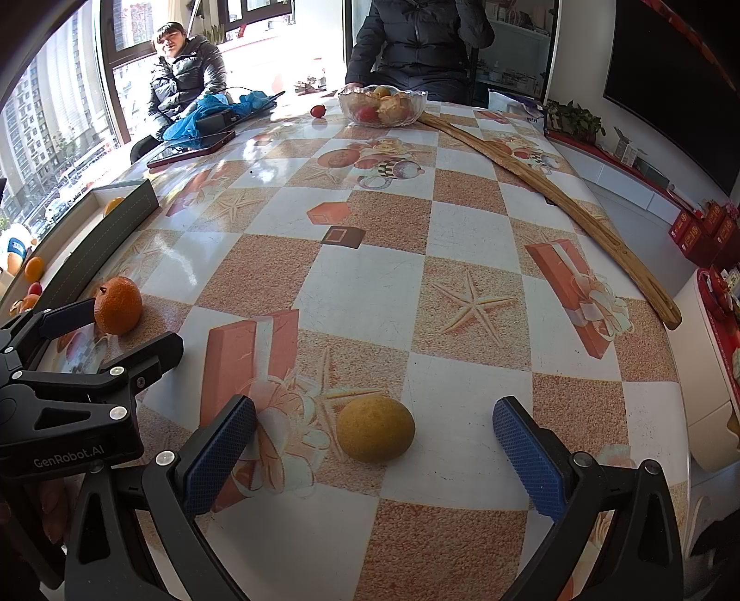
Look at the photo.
Question: Please work out how wide the dull yellow round fruit is.
Answer: 2.8 cm

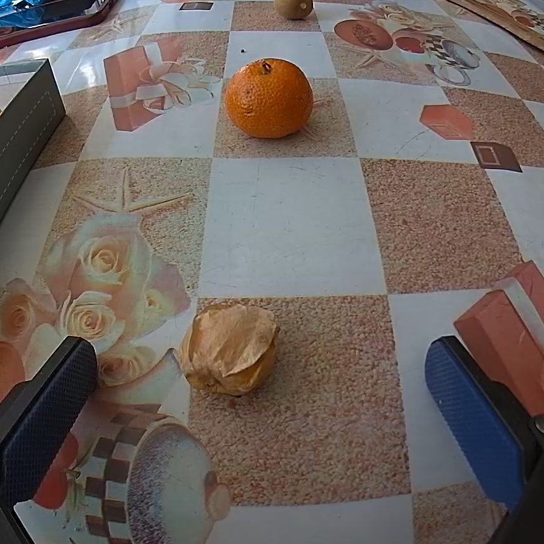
Question: Please work out how wide the papery husked fruit is.
Answer: 2.4 cm

